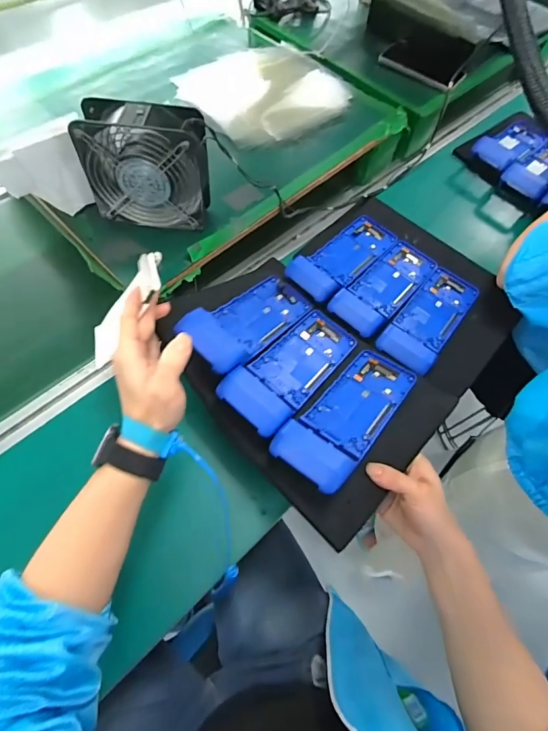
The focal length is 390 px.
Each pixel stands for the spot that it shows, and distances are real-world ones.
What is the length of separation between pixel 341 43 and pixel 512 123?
43.3 cm

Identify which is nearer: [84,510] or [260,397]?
[84,510]

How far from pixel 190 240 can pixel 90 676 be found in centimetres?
48.7

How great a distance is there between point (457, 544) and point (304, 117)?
0.73m

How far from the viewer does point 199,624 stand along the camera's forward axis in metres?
0.74

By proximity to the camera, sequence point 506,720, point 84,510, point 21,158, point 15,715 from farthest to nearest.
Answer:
point 21,158 > point 506,720 > point 84,510 > point 15,715

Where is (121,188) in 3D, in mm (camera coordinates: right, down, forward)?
(-200, -233, 497)

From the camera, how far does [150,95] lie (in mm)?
687

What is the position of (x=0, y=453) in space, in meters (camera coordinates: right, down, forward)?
(-0.362, 0.116, 0.516)

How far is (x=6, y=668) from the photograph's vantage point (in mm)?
282

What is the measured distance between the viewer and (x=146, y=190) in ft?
1.64

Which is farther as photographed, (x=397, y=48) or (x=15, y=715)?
(x=397, y=48)

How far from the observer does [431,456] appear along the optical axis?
2.419ft

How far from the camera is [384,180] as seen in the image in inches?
31.21

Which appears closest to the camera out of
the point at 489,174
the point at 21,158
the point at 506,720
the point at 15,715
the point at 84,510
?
the point at 15,715

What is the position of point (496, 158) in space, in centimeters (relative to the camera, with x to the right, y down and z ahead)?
(44.8, -41.8, 78.4)

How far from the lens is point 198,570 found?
48.7 cm

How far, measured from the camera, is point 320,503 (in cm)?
42.0

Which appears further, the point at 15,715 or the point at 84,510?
the point at 84,510

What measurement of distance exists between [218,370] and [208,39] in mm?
795

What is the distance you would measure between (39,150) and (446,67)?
2.742 ft

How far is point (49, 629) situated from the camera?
0.30m

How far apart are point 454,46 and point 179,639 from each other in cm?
126.4
